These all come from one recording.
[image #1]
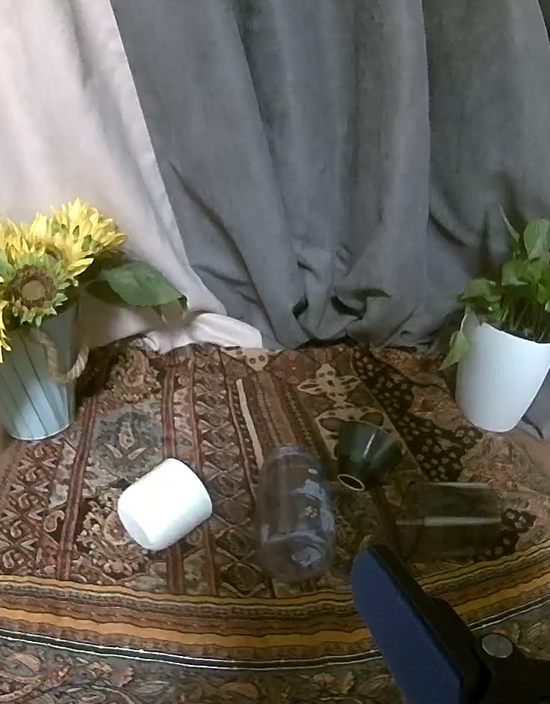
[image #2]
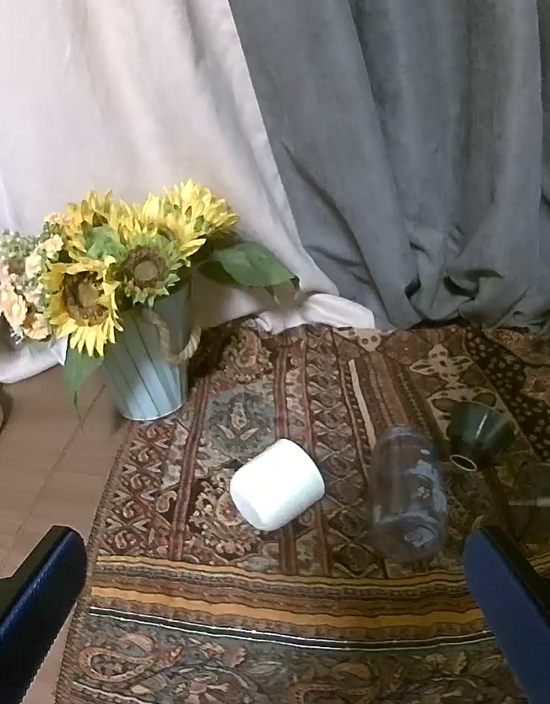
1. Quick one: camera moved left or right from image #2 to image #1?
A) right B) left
A) right
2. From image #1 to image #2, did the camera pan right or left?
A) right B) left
B) left
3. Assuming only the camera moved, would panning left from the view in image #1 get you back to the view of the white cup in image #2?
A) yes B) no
A) yes
